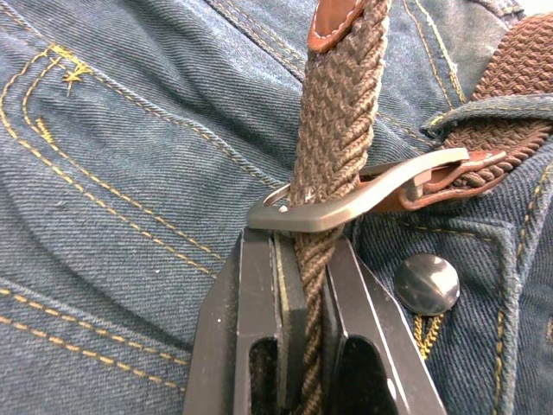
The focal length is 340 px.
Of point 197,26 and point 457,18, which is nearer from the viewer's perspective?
point 197,26

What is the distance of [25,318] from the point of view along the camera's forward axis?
72 millimetres

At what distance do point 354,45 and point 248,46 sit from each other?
57 mm

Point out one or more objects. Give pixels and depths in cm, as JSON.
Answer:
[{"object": "buckle", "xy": [346, 203], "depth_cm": 6.3}, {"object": "braided belt", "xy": [333, 147], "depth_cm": 6.8}]

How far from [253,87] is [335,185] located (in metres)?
0.052

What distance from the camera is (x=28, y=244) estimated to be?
0.257 feet

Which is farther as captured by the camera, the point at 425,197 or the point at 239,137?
the point at 239,137

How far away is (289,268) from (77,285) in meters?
0.050

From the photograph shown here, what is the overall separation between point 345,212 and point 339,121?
0.019 metres

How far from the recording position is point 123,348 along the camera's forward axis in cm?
7.6

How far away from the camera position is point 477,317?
77 mm

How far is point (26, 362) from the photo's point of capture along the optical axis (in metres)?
0.069

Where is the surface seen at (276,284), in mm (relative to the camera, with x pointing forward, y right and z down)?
(64, 0, 15)

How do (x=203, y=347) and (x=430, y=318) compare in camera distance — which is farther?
(x=430, y=318)

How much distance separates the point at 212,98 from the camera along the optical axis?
10.2cm

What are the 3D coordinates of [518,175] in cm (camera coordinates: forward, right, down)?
(8.4, 6.1, -0.8)

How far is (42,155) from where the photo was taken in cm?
8.5

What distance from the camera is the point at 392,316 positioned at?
0.198 feet
